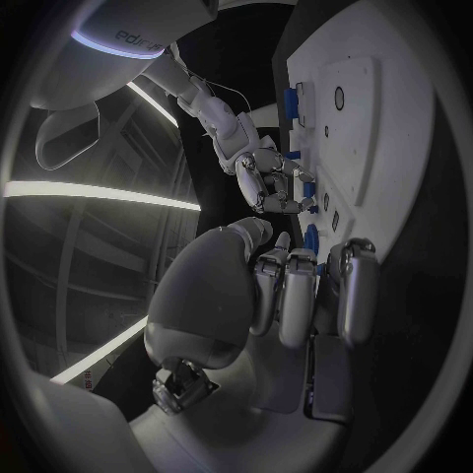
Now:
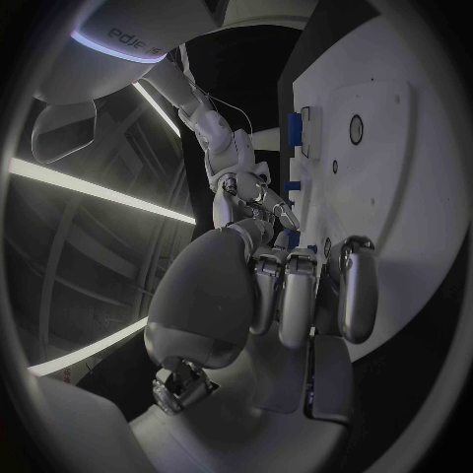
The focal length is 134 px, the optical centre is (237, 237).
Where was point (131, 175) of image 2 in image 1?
[132, 172]
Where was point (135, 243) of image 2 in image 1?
[142, 238]
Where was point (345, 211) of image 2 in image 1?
[336, 166]
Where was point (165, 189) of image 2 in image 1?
[166, 180]
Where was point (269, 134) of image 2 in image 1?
[267, 111]
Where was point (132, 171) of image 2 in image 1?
[132, 168]
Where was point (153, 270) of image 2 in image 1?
[162, 261]
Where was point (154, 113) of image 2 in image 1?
[148, 107]
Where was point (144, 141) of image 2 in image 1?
[141, 136]
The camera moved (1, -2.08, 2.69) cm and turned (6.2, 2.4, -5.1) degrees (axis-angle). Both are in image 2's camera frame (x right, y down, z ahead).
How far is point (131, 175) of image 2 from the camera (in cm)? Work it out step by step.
In image 1: (132, 172)
Lens distortion: too large to triangulate
Depth ≈ 203.1 cm
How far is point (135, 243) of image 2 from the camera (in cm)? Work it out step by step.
In image 1: (142, 238)
Lens distortion: too large to triangulate
Depth ≈ 236.3 cm
